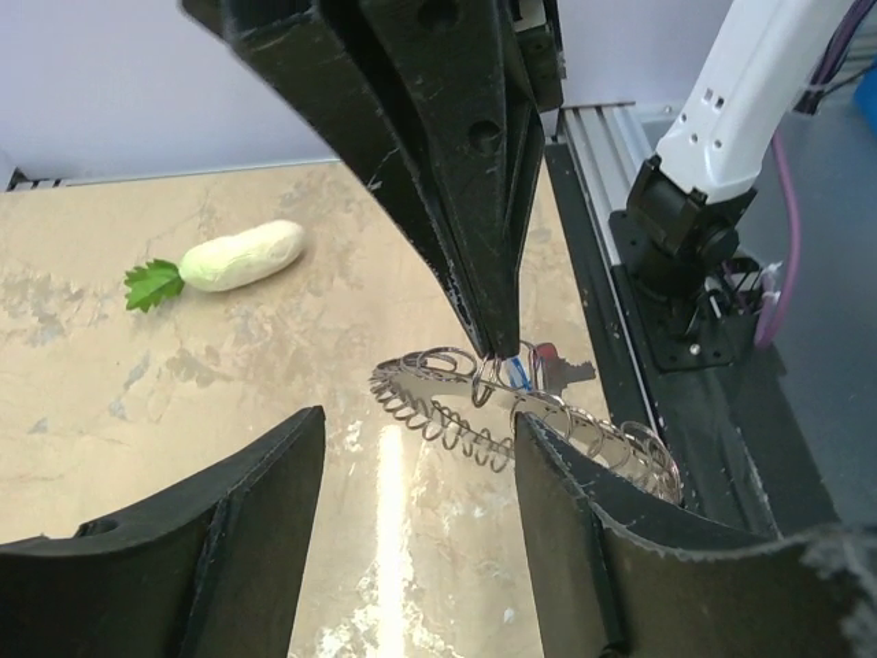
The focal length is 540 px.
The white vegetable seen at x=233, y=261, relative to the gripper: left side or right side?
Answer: left
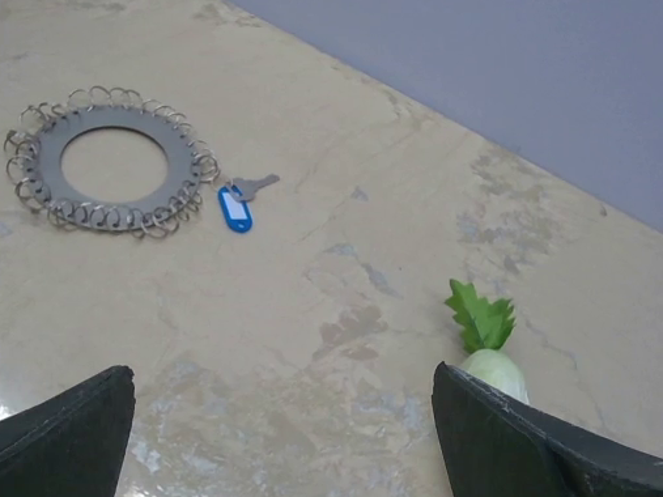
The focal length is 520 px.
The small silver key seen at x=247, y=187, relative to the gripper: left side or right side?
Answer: left
